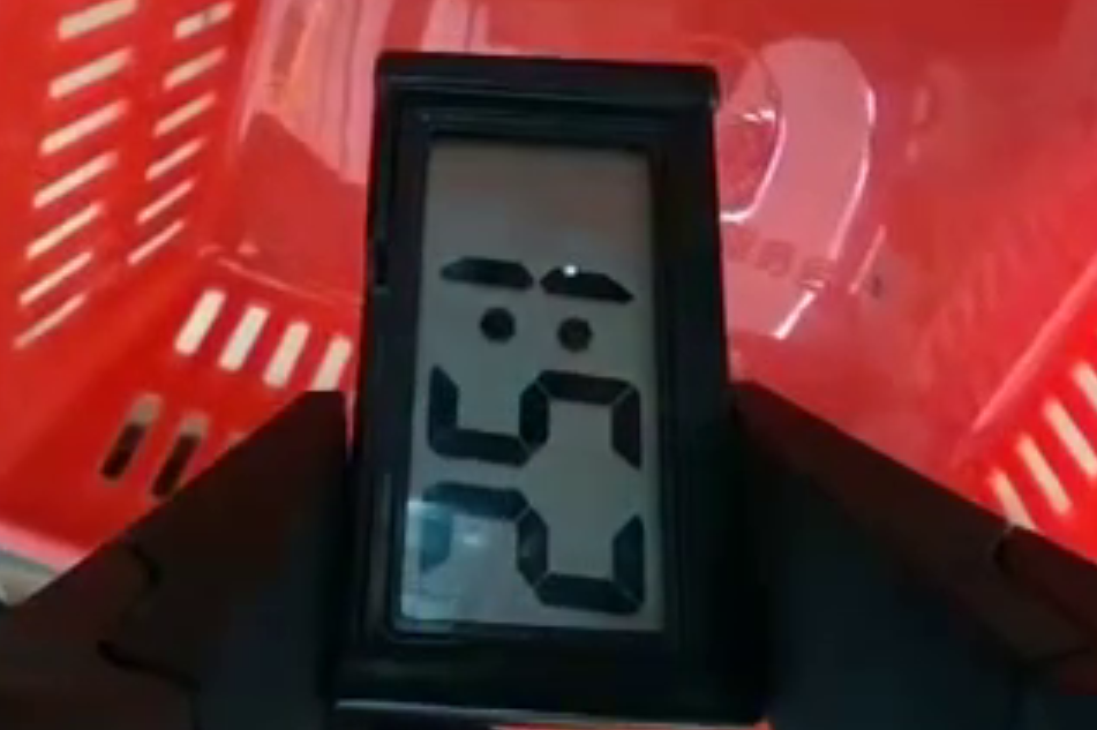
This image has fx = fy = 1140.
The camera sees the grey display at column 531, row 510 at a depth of 0.09 m.
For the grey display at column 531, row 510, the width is 0.02 m.
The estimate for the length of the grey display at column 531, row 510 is 0.04 m.
